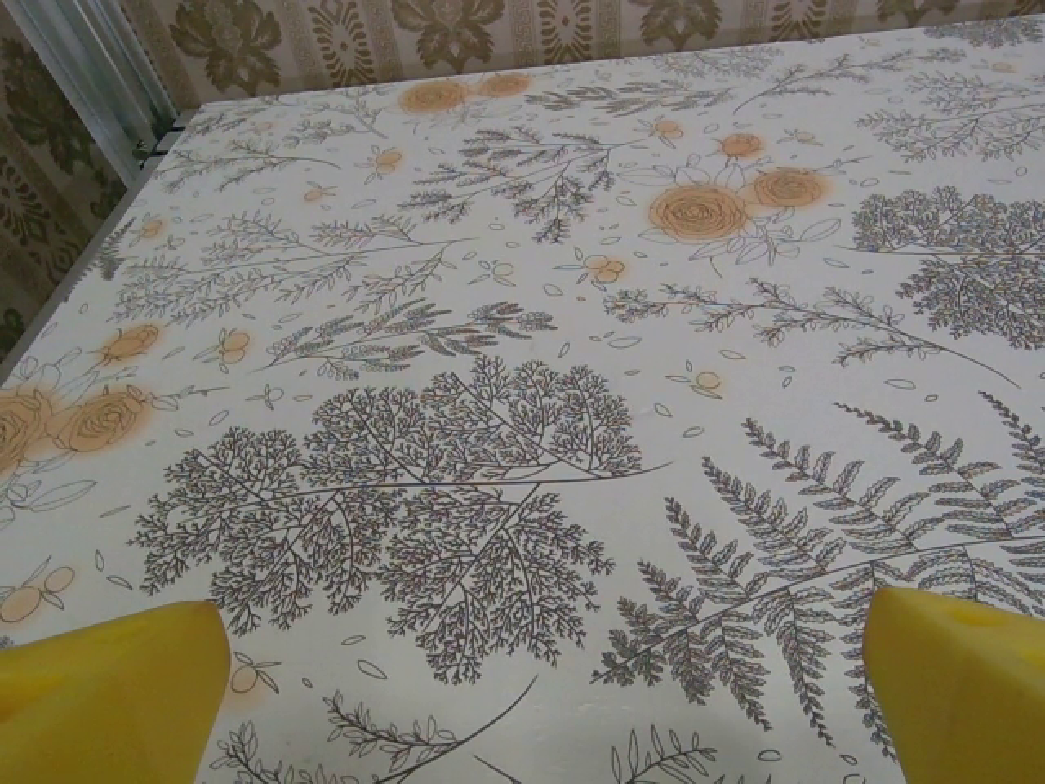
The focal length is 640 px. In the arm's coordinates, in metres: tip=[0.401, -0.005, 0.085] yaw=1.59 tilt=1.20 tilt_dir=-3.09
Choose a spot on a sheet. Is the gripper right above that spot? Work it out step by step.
Sheet: at (542, 400)
Spot straight below the gripper: (570, 747)
Gap right in the image ≈ -0.004 m
Gap up in the image ≈ 0.102 m
Image right, in the arm's axes = (cos(yaw), sin(yaw)) = (cos(1.59), sin(1.59)) = (-0.019, 1.000)
Image up, in the arm's axes = (-sin(yaw), cos(yaw)) = (-1.000, -0.019)
Move = gap right × image right + gap up × image up = -0.004 × (-0.019, 1.000) + 0.102 × (-1.000, -0.019) = (-0.102, -0.006) m
Goal = tip + move = (0.401, -0.005) + (-0.102, -0.006) = (0.299, -0.011) m
Length of the move = √((-0.102)² + (-0.006)²) = 0.102 m
Lined up (within 0.02 m)? 0.102 ≥ 0.02, so no
